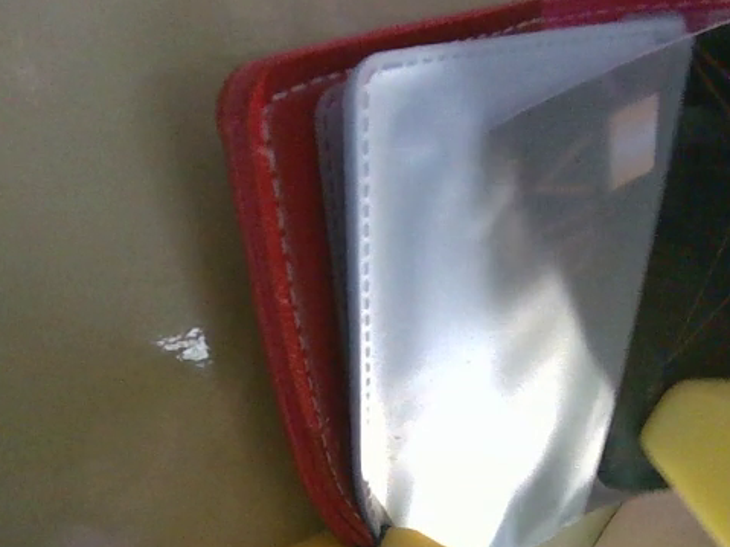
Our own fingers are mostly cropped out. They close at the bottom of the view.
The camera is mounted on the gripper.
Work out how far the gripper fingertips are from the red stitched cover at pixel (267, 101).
6.6 centimetres
